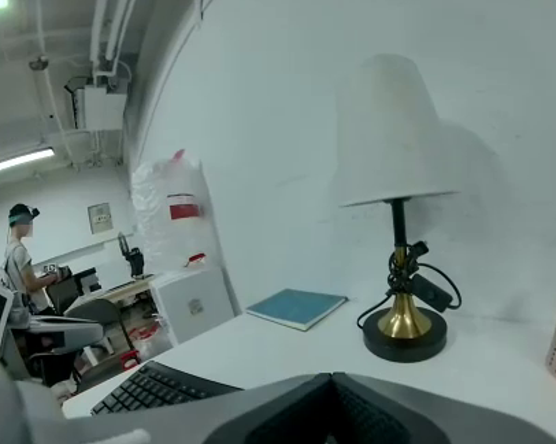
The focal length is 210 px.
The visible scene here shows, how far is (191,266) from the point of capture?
2.911 feet

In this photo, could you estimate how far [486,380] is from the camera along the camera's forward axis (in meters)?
0.098

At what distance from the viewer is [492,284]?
0.184m

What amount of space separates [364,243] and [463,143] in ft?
0.757

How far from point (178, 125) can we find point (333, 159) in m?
1.072

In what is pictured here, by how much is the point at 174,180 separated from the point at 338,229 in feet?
2.532

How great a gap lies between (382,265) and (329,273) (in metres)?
0.130

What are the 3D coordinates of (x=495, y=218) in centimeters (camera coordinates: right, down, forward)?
(28.2, -2.2, 18.7)

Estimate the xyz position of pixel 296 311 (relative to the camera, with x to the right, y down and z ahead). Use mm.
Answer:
(31, 173, 380)

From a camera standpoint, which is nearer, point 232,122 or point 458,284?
point 458,284

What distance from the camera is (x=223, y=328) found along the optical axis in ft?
1.321

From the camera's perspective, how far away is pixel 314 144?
433 mm

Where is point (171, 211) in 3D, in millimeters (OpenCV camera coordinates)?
(-430, -52, 855)

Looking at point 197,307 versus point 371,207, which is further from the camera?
point 197,307

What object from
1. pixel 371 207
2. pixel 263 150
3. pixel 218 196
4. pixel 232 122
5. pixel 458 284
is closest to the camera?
pixel 458 284

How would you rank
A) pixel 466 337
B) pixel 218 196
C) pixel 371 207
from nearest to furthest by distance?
pixel 466 337
pixel 371 207
pixel 218 196

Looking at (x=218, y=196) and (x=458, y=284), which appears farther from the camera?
(x=218, y=196)

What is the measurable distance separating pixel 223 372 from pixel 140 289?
1.885m

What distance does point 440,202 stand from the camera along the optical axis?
24.8 cm

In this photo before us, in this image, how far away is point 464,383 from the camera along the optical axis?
0.110 m

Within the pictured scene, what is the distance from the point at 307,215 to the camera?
0.465 metres

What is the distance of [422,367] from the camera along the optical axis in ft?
0.510

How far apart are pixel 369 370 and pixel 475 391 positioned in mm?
121
